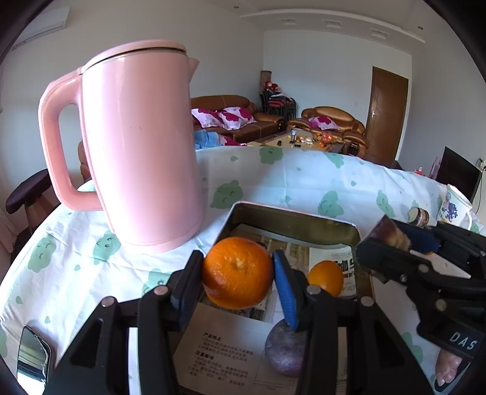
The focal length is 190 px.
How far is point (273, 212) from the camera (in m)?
0.210
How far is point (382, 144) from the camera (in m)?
2.964
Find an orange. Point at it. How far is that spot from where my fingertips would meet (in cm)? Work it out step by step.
Where the fingertips would meet: pixel (237, 256), depth ≈ 13.1 cm
Orange: pixel (237, 266), depth ≈ 9.8 cm
Forward = object depth - fingertip depth = 9.8 - 13.1 = -3.3 cm
Right of the fingertips ≈ 0.0 cm
Down from the fingertips ≈ -0.3 cm
Distance = √(forward² + right² + down²) = √((-3.3)² + 0.0² + (-0.3)²) = 3.3 cm
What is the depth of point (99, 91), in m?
0.103
